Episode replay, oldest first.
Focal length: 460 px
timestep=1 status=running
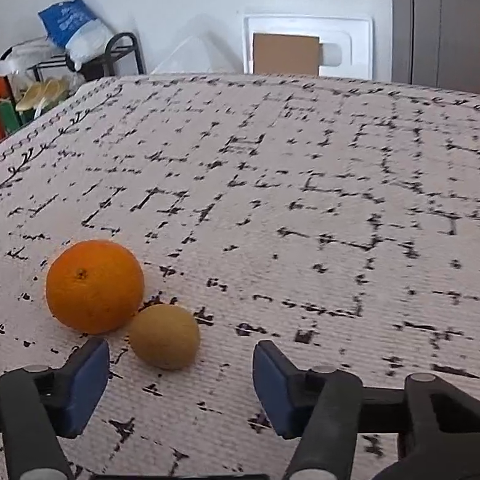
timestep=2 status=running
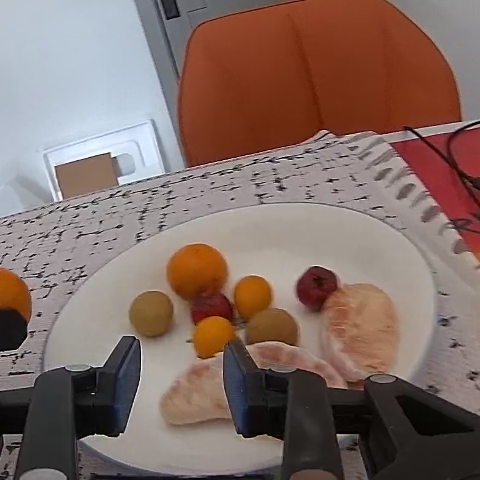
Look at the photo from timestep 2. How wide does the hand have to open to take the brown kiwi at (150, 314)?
Somewhere near 2.7 cm.
